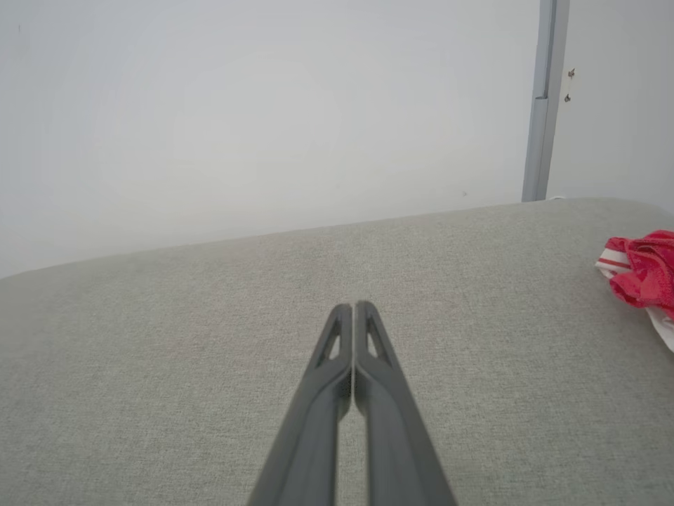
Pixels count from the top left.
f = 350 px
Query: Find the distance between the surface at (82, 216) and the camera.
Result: 28.1in
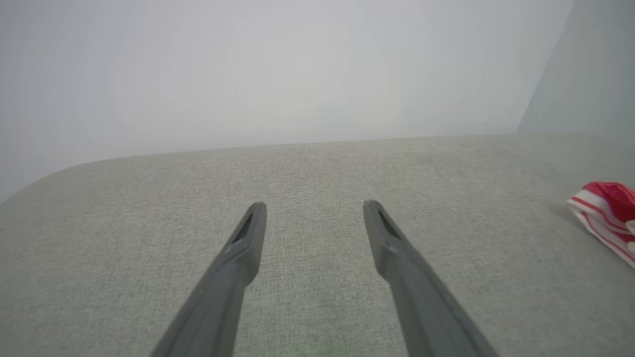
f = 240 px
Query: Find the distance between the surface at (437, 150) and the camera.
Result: 14.1in
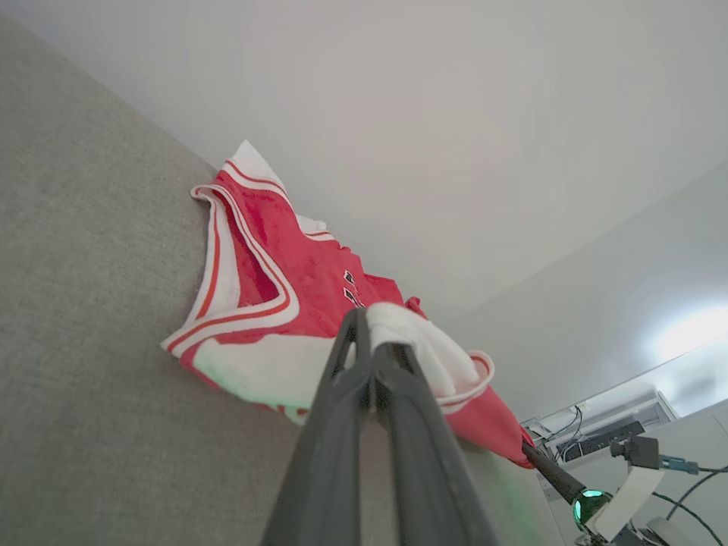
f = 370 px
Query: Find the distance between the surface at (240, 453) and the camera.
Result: 7.6in
